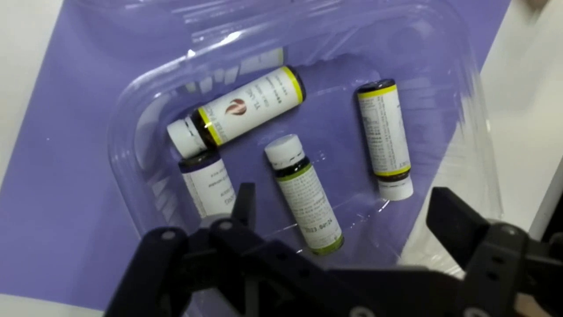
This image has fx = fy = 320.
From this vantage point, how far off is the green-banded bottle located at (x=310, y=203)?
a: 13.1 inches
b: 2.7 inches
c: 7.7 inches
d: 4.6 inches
c
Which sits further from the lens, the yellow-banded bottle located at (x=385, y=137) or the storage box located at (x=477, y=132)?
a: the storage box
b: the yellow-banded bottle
a
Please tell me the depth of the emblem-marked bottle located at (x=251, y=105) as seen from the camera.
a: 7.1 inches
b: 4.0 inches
a
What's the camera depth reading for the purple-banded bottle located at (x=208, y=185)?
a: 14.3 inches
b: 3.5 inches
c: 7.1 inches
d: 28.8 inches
c
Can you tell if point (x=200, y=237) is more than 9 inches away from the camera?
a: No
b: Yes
a
